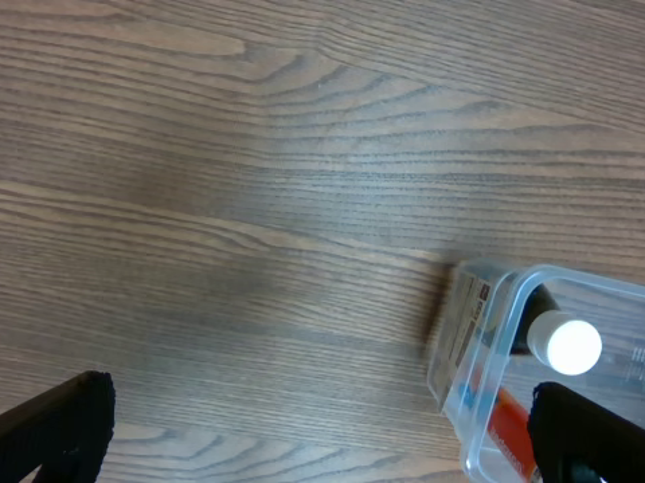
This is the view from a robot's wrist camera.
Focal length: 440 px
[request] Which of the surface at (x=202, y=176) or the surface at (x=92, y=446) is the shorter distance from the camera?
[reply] surface at (x=92, y=446)
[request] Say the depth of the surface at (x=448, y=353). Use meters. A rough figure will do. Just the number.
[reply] 0.31
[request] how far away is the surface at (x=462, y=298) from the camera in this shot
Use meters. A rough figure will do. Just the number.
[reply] 0.31
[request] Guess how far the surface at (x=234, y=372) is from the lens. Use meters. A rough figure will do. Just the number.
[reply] 0.32
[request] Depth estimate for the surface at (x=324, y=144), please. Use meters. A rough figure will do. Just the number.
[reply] 0.31
